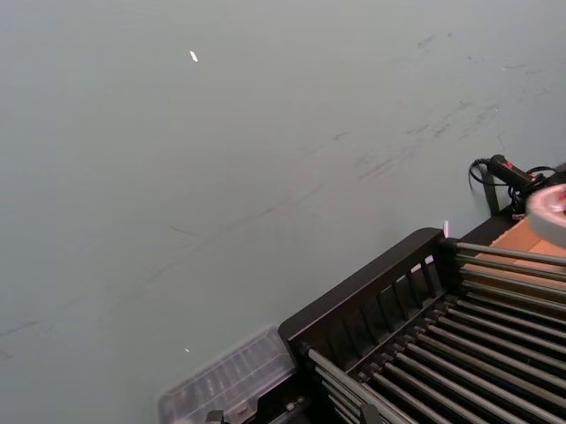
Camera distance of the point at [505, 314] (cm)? approximately 32.9 centimeters
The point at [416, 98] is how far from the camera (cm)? approximately 48.2 centimeters
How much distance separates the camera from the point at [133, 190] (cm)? approximately 33.8 centimeters
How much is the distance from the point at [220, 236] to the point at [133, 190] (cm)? approximately 9.9 centimeters
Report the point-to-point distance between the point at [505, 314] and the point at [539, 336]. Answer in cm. approximately 3.9 centimeters
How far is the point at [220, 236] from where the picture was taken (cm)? approximately 37.6 centimeters
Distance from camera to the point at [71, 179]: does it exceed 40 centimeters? no
